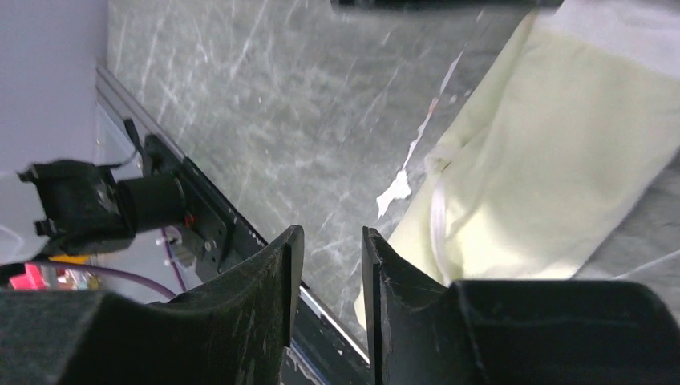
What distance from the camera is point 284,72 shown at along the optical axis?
27.8 cm

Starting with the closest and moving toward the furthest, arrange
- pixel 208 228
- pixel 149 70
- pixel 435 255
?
pixel 435 255 < pixel 208 228 < pixel 149 70

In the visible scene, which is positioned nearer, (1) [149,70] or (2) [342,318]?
(2) [342,318]

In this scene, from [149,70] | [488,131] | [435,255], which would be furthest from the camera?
[149,70]

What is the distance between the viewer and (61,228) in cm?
29.3

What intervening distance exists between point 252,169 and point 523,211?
0.236 metres

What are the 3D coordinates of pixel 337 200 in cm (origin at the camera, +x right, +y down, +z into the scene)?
(-0.7, 0.7, 26.6)

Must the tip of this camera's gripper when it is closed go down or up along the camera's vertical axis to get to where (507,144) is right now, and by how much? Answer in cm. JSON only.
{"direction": "up", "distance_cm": 4.2}

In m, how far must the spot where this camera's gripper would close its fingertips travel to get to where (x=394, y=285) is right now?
0.069

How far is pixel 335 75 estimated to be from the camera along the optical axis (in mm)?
245

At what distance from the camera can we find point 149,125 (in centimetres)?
45.6

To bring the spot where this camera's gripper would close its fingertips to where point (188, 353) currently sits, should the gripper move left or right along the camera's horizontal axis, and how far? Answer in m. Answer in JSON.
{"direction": "left", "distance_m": 0.018}

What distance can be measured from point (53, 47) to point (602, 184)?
65.0 cm

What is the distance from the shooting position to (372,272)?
98 millimetres

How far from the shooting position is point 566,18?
0.145 m

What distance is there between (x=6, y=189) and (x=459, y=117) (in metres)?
0.350

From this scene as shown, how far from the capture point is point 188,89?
1.239ft

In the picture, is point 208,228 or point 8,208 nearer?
point 8,208

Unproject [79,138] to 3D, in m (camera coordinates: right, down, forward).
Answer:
(-0.447, -0.088, 0.578)

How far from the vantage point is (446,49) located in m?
0.193

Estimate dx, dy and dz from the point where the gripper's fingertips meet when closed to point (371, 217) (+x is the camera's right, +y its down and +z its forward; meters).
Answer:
(0.024, 0.000, 0.098)

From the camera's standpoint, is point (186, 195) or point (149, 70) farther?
point (149, 70)

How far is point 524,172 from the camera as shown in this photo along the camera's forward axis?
171 millimetres

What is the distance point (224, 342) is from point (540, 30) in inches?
6.89

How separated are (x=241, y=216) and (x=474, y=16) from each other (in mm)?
276

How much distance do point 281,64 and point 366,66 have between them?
86mm

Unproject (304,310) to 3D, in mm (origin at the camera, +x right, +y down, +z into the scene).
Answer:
(-38, 108, 314)
